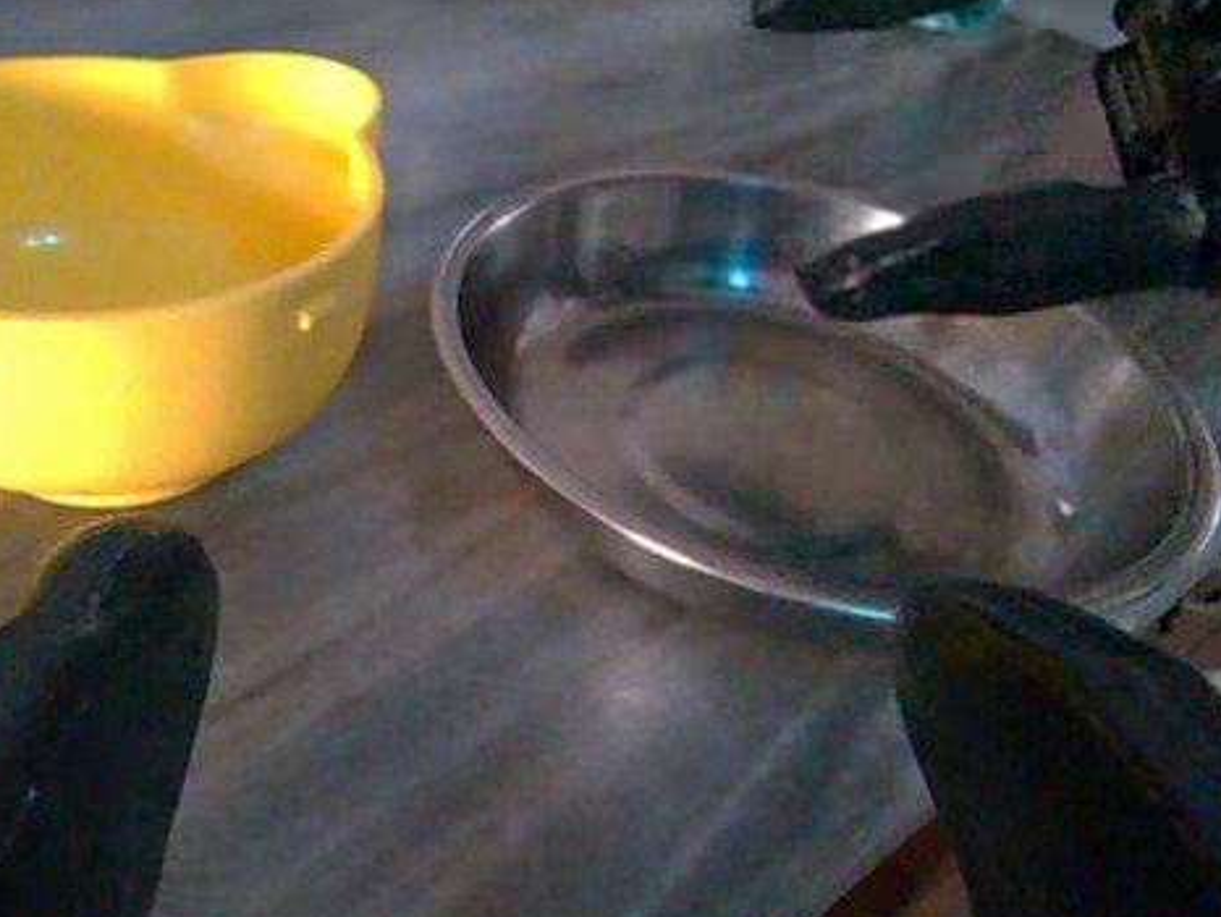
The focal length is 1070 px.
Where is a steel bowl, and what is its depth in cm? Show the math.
Position in the image: (748, 446)
Opposite edges: (440, 354), (1213, 445)
Apparent span = √((1213 − 440)² + (445 − 354)²) = 778 px
Actual span ≈ 16.4 cm
Depth = focal length × actual span / apparent span = 1070 × 16.4 / 778 = 22.6 cm
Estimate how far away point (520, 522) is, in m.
0.214
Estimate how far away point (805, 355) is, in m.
0.265
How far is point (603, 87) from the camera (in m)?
0.400
